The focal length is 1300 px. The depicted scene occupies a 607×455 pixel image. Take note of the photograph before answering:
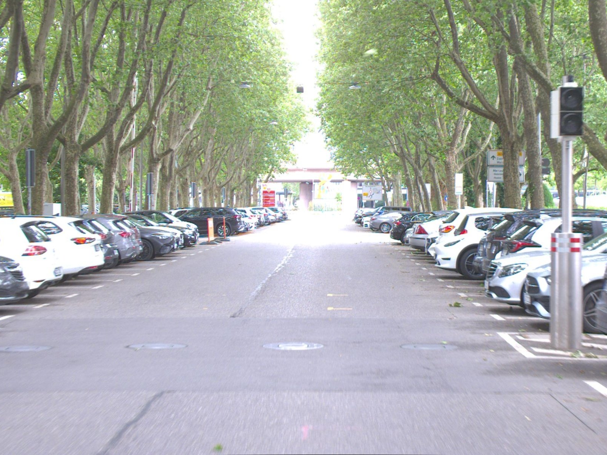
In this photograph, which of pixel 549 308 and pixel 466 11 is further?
pixel 466 11

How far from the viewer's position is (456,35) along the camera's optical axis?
61062mm

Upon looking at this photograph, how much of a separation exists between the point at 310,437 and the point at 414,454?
0.87 meters

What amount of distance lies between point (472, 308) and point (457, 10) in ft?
140

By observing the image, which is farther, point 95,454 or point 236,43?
point 236,43

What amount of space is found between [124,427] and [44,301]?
42.6 ft

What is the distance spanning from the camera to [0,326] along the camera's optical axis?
17238 mm

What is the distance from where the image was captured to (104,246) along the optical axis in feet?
89.2

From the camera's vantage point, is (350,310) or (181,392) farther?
(350,310)

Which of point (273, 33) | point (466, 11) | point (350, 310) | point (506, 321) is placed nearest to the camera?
point (506, 321)

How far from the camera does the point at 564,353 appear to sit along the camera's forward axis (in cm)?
1420

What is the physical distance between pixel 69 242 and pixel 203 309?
24.5 ft

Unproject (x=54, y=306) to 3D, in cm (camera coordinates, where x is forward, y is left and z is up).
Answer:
(2075, 397, -124)

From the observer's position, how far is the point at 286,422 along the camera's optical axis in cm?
923

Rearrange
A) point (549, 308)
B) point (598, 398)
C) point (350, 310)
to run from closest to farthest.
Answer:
point (598, 398)
point (549, 308)
point (350, 310)

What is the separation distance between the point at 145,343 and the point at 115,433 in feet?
20.9

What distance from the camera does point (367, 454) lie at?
8053 mm

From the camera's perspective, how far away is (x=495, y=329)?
16.6 m

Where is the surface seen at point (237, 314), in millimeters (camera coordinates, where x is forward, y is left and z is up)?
(19089, 971, -1262)

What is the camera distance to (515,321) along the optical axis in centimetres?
1797

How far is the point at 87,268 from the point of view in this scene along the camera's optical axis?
26.7 meters

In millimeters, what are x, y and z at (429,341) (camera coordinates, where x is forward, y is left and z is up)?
(15210, -1476, -1327)

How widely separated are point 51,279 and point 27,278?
2315mm
